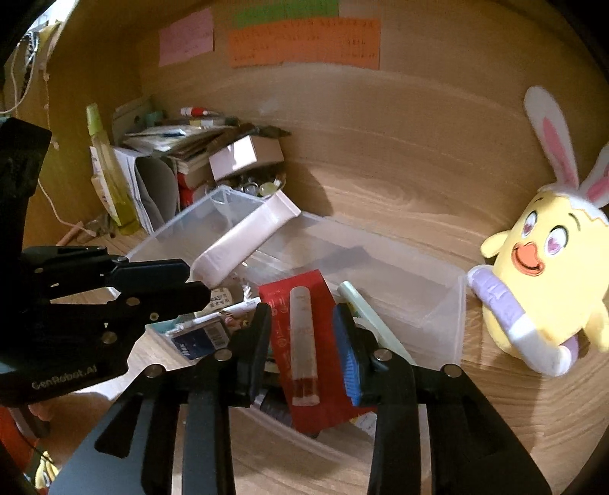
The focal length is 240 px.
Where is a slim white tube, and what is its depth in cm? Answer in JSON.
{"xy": [223, 256], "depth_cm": 20.8}
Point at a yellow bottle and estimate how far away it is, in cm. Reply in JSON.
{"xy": [125, 217], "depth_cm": 29.6}
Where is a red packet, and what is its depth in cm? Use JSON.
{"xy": [335, 408], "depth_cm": 11.0}
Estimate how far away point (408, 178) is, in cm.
25.4
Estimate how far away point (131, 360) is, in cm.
16.9
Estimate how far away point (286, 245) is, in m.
0.245
